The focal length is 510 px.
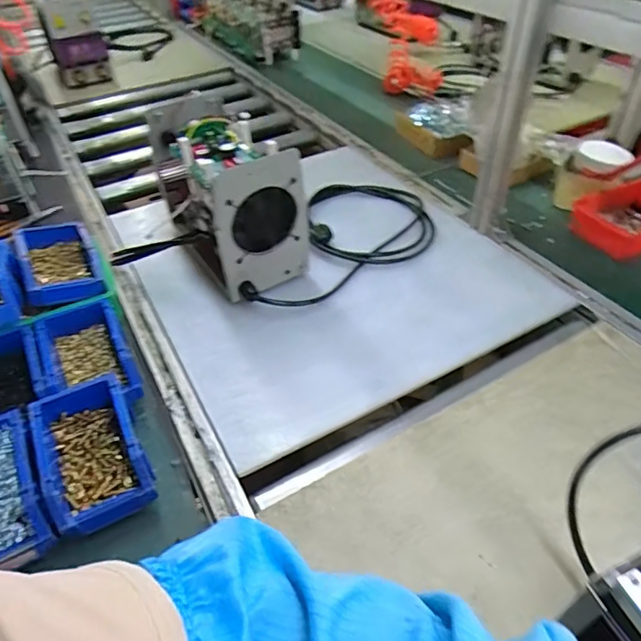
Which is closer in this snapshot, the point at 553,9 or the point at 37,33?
the point at 553,9

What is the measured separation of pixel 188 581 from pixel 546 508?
18.35 inches

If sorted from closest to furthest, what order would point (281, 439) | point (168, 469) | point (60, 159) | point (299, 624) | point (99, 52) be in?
1. point (299, 624)
2. point (168, 469)
3. point (281, 439)
4. point (60, 159)
5. point (99, 52)

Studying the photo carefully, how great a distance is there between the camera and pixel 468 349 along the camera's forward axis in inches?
30.31

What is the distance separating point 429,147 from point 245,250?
2.041ft

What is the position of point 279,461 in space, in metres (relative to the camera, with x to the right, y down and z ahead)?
(-0.052, 0.181, 0.649)

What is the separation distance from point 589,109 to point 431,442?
4.182ft

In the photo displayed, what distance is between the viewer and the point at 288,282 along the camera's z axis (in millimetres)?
885

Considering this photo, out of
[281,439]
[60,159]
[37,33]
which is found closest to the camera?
[281,439]

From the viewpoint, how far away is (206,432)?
2.236 ft

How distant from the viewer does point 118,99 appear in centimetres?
172.2

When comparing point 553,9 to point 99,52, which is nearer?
point 553,9

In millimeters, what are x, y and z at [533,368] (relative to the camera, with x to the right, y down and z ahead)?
(303, 68, 722)

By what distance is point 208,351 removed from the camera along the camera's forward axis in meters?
0.79

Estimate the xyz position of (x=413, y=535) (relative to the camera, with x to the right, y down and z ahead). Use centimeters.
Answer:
(10.4, 24.1, 56.6)

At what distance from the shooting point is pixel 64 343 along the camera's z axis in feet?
2.39

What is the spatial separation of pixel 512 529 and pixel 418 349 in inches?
11.02

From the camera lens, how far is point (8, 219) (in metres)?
1.09

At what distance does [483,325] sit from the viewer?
793mm

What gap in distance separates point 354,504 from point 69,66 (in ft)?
5.85

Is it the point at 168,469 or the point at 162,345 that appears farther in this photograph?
the point at 162,345

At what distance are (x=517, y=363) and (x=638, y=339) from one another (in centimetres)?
19.2

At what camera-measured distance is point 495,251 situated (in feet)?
2.98
